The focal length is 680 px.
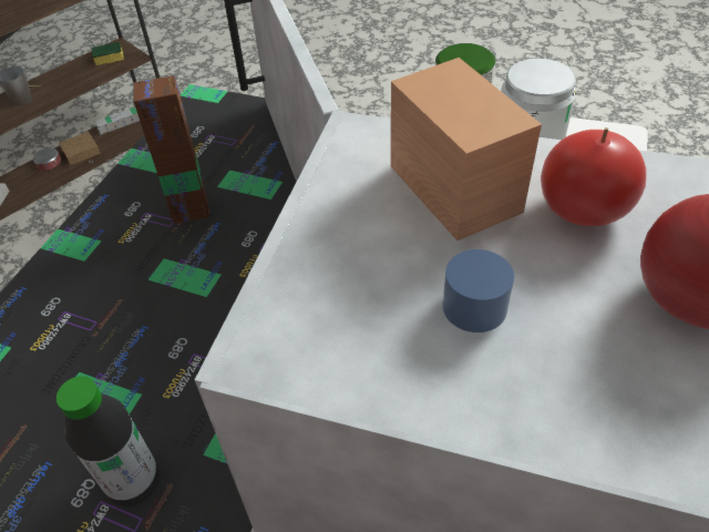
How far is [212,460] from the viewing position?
62.0 centimetres

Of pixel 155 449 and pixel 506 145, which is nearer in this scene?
pixel 506 145

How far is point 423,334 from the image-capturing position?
1.358ft

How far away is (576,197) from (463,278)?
0.319 ft

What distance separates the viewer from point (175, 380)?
0.679 m

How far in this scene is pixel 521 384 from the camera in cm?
38.8

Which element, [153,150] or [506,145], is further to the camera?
[153,150]

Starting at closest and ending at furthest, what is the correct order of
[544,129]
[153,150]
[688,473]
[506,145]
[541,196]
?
[688,473] < [506,145] < [541,196] < [153,150] < [544,129]

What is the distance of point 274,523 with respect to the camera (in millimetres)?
533

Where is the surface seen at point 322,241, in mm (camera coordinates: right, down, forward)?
(-22, -17, 470)

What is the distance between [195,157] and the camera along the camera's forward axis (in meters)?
0.791

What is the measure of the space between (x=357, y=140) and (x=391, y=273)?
0.474 feet

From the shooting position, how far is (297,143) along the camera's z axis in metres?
0.770

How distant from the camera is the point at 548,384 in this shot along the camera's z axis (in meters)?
0.388

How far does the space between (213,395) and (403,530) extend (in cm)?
17.0

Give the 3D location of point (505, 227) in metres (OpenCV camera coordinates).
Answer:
(0.104, -0.026, 0.471)
